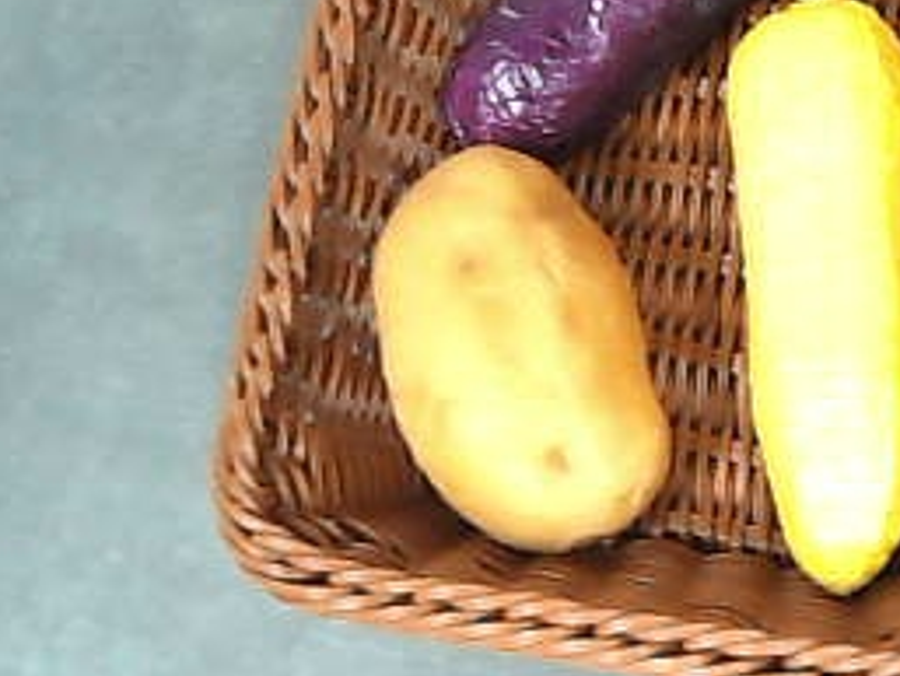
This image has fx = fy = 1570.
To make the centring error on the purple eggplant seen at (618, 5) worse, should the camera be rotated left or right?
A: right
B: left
B

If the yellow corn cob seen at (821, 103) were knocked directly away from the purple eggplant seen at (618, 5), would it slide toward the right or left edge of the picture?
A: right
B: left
A

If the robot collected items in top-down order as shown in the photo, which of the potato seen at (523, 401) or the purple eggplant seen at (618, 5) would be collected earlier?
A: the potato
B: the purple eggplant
B

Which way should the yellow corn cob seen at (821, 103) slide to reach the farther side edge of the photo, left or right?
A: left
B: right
A

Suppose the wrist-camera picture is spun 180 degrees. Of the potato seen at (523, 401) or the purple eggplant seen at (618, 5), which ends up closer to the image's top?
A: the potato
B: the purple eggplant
A

